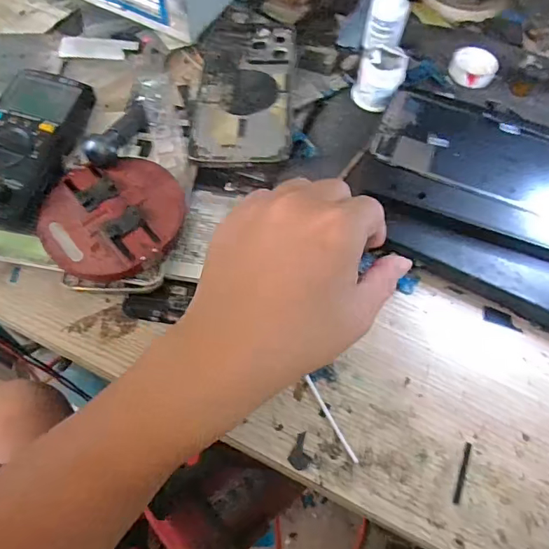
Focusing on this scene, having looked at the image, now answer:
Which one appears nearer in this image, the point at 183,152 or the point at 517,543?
the point at 517,543

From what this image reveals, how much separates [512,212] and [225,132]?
0.702 feet

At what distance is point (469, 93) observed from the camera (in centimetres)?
38.9

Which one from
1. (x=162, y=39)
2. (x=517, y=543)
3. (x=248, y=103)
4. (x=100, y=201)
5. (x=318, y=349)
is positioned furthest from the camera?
(x=162, y=39)

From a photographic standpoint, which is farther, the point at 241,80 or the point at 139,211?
the point at 241,80

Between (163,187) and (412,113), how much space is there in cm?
19.5

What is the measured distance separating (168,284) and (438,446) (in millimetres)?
200

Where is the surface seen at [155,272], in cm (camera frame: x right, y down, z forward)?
(-8.0, -0.1, 31.9)

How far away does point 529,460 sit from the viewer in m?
0.29

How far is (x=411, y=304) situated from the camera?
1.096 feet

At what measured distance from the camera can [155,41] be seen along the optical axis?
419 mm

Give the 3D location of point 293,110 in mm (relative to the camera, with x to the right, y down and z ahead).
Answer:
(15, -129, 373)

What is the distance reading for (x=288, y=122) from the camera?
1.202ft

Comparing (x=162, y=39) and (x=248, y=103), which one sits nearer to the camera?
(x=248, y=103)

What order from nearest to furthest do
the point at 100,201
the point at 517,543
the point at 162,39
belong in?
the point at 517,543 < the point at 100,201 < the point at 162,39

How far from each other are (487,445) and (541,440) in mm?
35

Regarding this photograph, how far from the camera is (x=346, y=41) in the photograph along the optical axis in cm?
43.8

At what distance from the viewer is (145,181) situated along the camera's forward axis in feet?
1.09

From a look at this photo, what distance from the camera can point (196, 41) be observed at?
420mm

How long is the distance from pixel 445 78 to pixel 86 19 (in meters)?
0.33

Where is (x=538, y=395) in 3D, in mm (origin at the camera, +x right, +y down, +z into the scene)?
(170, 78, 310)

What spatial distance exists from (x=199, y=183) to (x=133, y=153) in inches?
2.41

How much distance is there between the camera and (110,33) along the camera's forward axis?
0.43 meters
